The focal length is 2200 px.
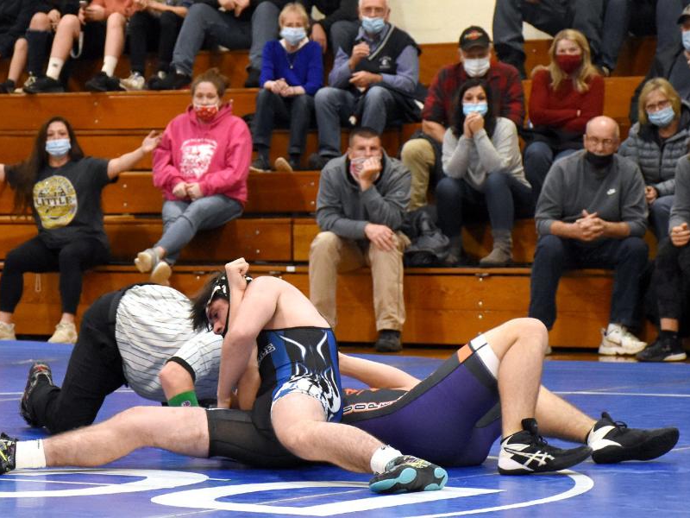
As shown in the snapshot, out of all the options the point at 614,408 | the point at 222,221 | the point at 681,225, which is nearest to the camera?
the point at 614,408

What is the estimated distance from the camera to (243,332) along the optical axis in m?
7.14

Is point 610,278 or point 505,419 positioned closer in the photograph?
point 505,419

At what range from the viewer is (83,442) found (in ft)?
23.5

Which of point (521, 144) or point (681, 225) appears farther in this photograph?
point (521, 144)

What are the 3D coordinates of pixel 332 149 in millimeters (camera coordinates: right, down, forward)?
(-95, -832, 16812)

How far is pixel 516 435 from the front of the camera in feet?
22.3

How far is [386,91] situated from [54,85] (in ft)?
13.5

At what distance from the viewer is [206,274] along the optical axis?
16027mm

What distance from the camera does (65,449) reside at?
719cm

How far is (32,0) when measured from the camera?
67.3 ft

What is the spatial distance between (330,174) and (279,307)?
7.73m

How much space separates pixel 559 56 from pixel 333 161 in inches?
73.3

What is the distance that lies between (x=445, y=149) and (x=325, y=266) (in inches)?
54.3

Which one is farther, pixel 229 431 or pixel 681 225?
pixel 681 225

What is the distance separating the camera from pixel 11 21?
68.5 feet

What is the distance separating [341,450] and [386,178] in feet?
27.5

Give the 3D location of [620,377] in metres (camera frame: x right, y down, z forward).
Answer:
(1.49, 0.64, 11.93)

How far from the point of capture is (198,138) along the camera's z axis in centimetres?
1646

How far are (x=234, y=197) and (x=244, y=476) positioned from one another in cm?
930

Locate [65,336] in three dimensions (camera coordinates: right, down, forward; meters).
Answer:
(-1.99, 0.55, 15.65)

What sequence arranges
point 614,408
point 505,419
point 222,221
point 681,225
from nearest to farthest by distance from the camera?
1. point 505,419
2. point 614,408
3. point 681,225
4. point 222,221

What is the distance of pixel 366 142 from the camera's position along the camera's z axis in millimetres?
14744
